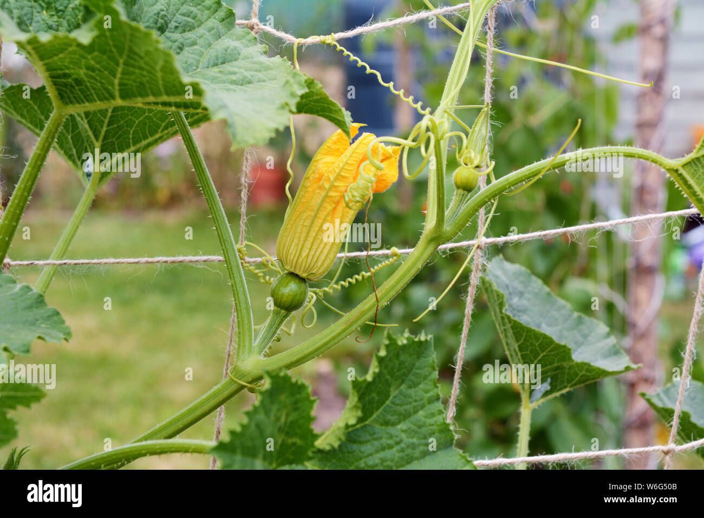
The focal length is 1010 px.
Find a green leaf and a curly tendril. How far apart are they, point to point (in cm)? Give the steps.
Green leaf: at (393, 415), depth ~ 62.0 cm
Curly tendril: at (377, 73), depth ~ 72.9 cm
Difference across the image ~ 23.0 cm
Depth difference = 72.9 - 62.0 = 10.9 cm
Total distance = sqrt(difference across the image**2 + depth difference**2) = sqrt(23.0**2 + 10.9**2) = 25.5 cm
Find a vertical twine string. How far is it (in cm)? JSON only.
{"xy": [478, 228], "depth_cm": 76.1}
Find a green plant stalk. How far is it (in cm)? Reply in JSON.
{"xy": [222, 238], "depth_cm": 63.8}
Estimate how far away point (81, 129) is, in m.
0.724
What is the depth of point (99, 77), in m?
0.570
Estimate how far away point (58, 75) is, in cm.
57.4
